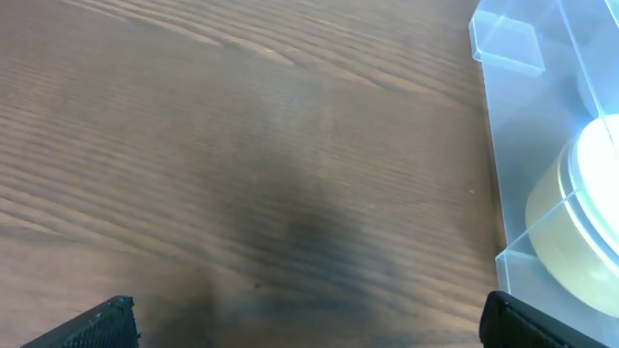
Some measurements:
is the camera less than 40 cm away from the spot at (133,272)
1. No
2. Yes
2
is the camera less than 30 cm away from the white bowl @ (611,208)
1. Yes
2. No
1
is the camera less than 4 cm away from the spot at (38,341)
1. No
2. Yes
1
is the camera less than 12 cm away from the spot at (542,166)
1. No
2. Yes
1
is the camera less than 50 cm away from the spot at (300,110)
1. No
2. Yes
2
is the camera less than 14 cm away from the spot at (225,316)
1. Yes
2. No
2
